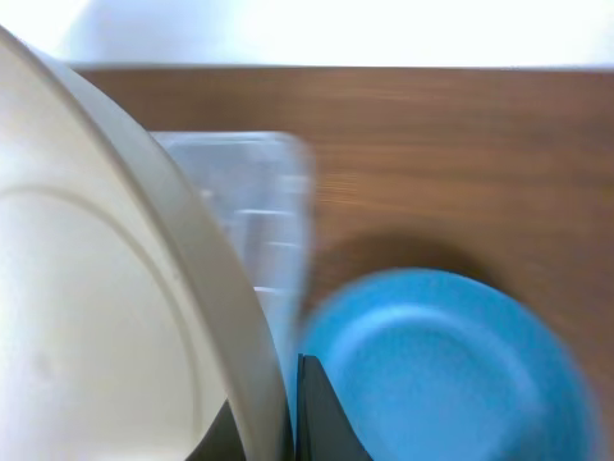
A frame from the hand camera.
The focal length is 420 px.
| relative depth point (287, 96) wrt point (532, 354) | 0.121 m |
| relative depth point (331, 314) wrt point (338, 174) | -0.054 m |
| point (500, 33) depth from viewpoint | 0.352 m |
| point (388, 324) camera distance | 0.360 m |
